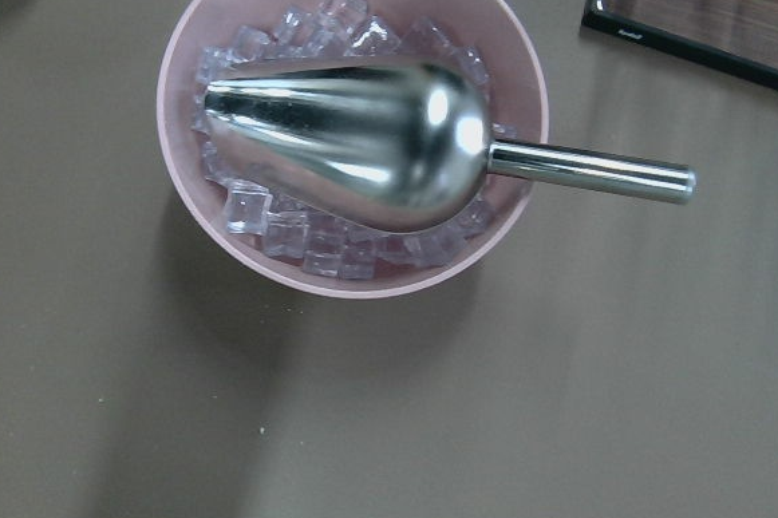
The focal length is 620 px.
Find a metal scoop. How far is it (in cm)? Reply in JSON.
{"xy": [383, 142], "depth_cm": 29.9}
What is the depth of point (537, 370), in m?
0.393
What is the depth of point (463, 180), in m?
0.301
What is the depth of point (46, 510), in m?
0.355
